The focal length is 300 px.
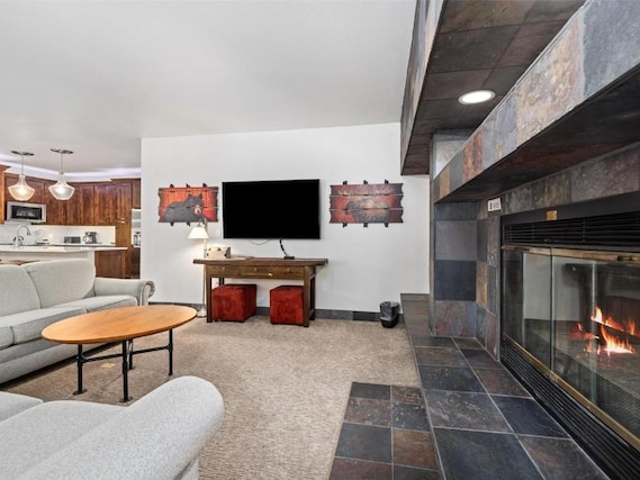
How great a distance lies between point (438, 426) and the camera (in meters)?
1.27

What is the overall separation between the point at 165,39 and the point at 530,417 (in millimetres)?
3141

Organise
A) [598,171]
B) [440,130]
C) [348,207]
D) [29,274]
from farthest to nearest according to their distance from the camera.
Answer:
1. [348,207]
2. [29,274]
3. [440,130]
4. [598,171]

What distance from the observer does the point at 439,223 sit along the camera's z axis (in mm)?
2346

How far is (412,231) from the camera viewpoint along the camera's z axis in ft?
12.4

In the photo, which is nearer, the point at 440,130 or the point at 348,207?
the point at 440,130

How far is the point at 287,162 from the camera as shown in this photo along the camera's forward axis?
13.6 feet

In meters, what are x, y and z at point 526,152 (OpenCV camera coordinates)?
(0.63, -0.27, 0.89)

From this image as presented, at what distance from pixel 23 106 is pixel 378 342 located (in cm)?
456

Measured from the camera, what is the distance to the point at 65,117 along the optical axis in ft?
12.3

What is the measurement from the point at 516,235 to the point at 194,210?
13.3 ft

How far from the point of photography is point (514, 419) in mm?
1273

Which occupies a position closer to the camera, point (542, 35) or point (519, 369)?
point (542, 35)

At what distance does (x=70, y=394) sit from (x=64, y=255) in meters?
2.98

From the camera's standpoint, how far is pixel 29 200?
6.72 meters

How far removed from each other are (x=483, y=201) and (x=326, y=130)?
2460 mm

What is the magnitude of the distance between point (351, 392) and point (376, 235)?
2163mm

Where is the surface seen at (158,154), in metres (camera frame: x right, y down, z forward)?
(-2.37, -1.26, 4.57)

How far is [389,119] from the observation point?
145 inches

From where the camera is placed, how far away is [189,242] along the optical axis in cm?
450

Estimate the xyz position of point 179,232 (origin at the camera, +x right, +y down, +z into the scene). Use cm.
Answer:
(-205, -12, 455)

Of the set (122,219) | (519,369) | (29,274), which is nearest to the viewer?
(519,369)

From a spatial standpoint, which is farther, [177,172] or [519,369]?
[177,172]
